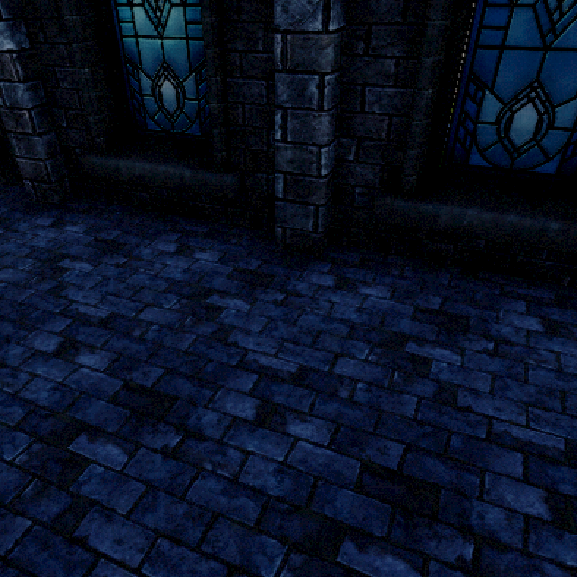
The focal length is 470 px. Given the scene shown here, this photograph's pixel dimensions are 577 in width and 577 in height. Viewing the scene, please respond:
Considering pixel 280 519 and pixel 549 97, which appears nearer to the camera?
pixel 280 519

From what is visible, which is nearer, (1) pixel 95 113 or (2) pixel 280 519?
(2) pixel 280 519

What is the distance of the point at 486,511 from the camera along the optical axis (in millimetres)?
2154

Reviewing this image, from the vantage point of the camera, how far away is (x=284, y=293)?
12.0 ft

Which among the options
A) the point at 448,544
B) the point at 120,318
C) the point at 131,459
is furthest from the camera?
the point at 120,318

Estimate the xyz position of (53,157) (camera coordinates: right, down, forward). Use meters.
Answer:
(-2.48, -1.35, 4.90)

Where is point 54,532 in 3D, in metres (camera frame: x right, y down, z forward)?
(-1.07, 1.12, 2.00)

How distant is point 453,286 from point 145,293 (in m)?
2.42

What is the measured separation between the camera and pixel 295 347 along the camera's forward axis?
123 inches

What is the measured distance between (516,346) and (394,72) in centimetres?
207

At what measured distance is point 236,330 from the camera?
3.27m

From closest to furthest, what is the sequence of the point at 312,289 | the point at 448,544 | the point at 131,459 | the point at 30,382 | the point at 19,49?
the point at 448,544
the point at 131,459
the point at 30,382
the point at 312,289
the point at 19,49

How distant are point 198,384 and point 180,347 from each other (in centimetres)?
39

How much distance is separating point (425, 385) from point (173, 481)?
5.13 ft

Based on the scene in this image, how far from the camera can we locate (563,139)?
139 inches

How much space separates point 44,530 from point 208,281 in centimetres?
219

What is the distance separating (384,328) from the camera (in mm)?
3311

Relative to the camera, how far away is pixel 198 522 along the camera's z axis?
2.06 meters

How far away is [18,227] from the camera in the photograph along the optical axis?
4627 mm

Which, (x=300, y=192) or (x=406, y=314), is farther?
(x=300, y=192)

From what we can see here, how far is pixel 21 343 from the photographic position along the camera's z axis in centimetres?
312

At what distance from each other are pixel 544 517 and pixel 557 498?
143 millimetres

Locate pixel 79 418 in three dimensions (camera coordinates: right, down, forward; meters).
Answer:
(-1.20, 0.75, 2.57)
